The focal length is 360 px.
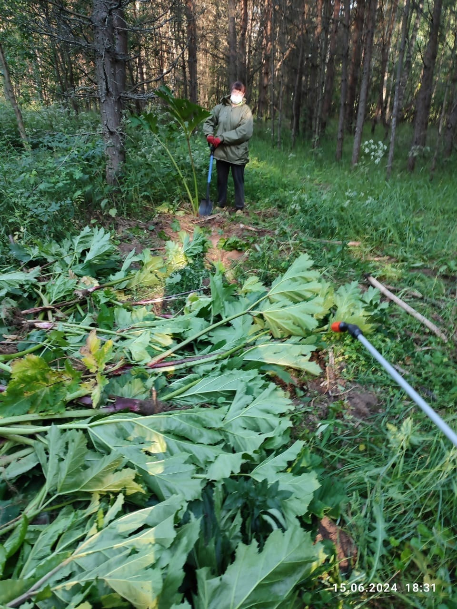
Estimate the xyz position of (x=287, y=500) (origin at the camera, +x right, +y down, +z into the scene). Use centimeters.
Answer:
(27, 90, 166)

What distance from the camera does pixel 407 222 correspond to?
4.87 m

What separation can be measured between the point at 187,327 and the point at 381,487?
5.28 feet

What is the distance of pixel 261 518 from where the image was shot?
163 centimetres

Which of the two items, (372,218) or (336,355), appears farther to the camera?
(372,218)

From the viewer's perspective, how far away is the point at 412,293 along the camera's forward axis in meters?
3.61

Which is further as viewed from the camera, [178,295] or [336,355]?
[178,295]

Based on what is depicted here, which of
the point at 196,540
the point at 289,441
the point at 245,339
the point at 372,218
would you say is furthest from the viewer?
the point at 372,218

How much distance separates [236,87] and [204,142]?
3056mm

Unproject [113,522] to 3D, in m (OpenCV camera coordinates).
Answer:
(-0.46, 0.86, 1.42)

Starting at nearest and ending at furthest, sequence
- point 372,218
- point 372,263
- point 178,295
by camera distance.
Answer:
point 178,295
point 372,263
point 372,218

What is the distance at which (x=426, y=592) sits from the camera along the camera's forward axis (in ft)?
5.17

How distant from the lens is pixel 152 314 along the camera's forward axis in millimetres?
2855

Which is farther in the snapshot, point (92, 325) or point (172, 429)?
point (92, 325)

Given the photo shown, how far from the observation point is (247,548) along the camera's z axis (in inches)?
52.7

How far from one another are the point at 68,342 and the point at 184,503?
1.35 m

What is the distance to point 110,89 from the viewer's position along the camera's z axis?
16.9 feet

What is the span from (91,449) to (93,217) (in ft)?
13.3

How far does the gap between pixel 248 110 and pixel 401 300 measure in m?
4.08

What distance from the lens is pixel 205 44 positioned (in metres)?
19.5

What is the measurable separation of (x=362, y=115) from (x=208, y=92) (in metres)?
17.0

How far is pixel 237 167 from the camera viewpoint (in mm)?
5859

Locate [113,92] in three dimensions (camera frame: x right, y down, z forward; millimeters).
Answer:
(-1664, -3058, 5203)
